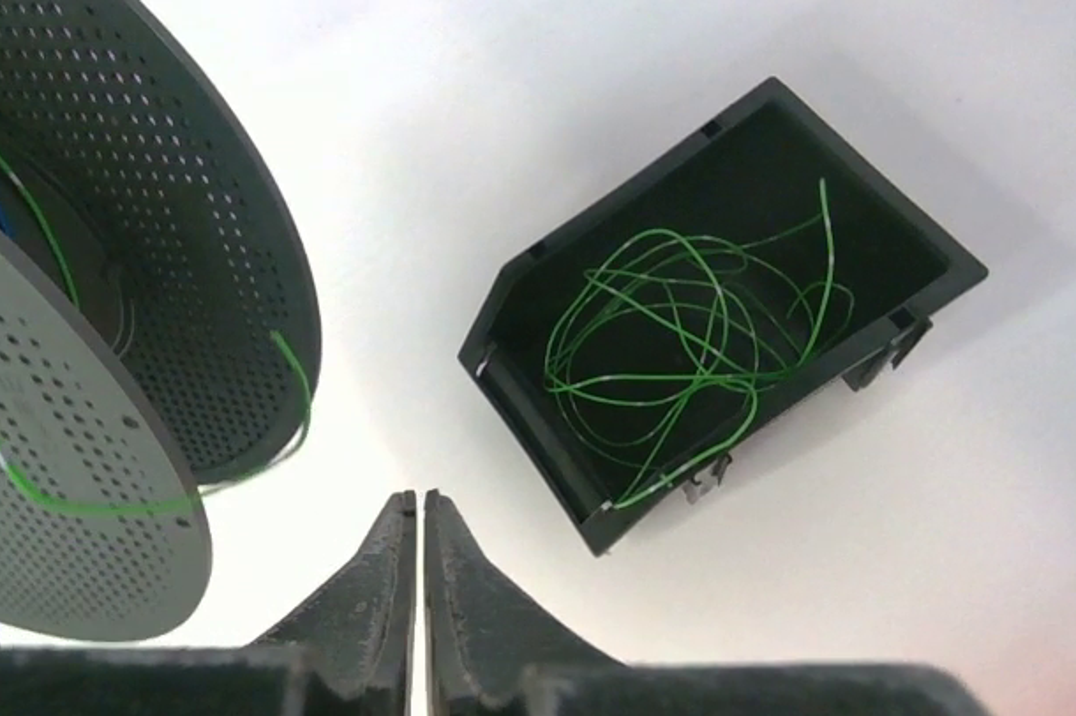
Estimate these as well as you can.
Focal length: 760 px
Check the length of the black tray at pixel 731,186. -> I'd put the black tray at pixel 731,186 at 180 mm.
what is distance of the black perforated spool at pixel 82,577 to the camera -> Close to 189 mm.
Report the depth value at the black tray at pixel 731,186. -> About 355 mm.
